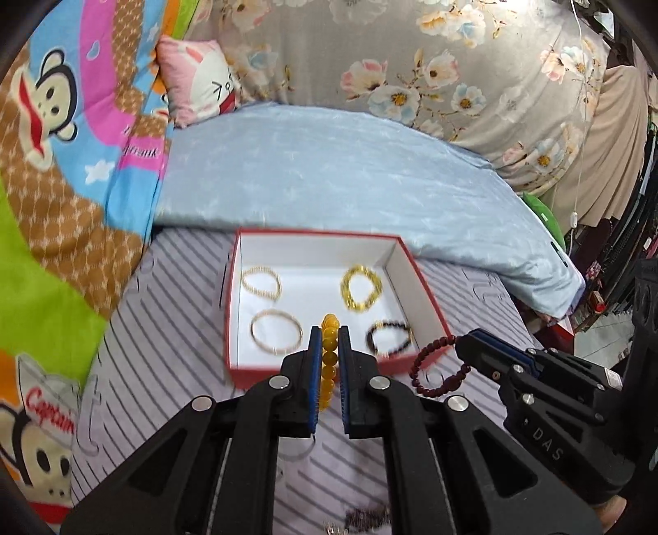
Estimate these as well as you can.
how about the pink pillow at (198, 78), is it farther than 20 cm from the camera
Yes
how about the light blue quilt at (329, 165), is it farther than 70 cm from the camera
No
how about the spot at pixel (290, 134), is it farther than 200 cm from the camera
No
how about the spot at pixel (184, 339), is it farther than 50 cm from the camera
No
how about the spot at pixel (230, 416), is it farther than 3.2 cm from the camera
Yes
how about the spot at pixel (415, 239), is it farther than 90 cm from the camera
No
